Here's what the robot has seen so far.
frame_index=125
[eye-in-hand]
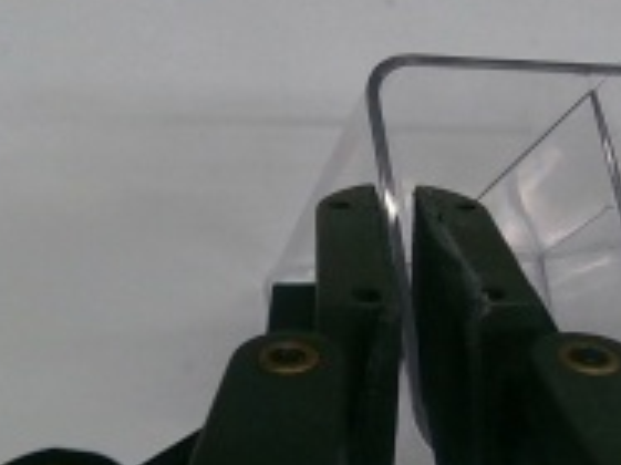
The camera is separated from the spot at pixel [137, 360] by 18.7 centimetres.
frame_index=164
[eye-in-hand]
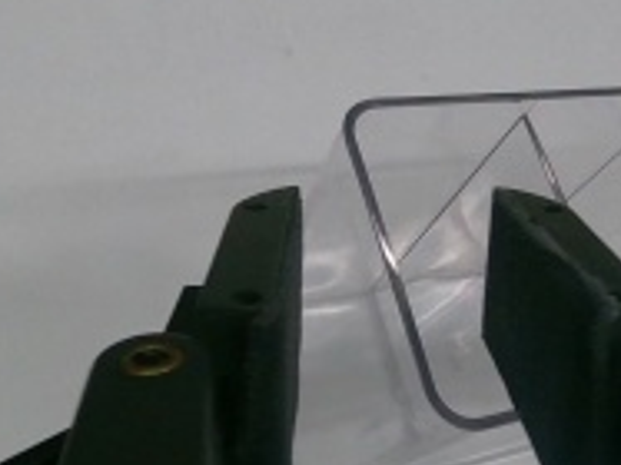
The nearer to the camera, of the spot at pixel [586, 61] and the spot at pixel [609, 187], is the spot at pixel [609, 187].
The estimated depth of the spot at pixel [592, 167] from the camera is 17.6 centimetres.
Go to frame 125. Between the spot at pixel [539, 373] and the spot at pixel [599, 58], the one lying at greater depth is the spot at pixel [599, 58].
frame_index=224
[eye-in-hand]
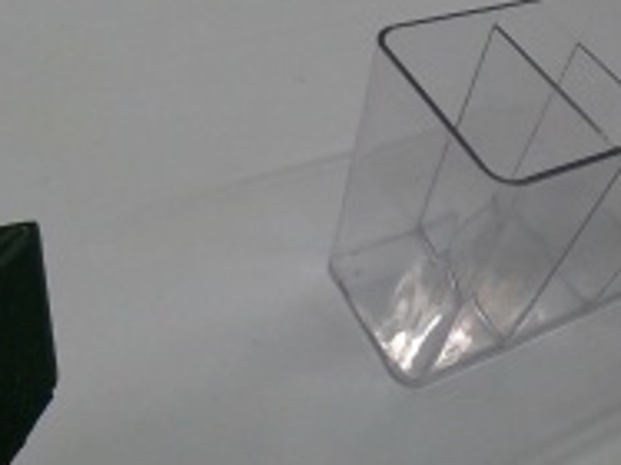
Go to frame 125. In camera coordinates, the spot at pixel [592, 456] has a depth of 6.0 centimetres.
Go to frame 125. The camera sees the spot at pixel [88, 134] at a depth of 20.6 centimetres.
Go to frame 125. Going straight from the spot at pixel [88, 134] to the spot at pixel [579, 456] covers 17.4 centimetres.
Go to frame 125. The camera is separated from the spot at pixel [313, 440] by 6.4 centimetres.
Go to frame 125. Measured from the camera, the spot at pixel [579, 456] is 6.2 centimetres away.
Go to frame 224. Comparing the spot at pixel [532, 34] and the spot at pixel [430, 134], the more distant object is the spot at pixel [532, 34].
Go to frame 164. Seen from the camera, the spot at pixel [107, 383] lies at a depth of 7.0 centimetres.
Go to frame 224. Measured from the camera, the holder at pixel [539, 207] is 17.5 centimetres away.
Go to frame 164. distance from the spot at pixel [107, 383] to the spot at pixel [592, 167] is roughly 14.2 centimetres
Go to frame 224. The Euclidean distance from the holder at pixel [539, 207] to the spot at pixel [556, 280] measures 5.7 centimetres.
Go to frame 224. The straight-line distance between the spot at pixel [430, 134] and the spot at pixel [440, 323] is 6.1 centimetres.
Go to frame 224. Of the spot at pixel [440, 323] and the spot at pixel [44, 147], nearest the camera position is the spot at pixel [440, 323].
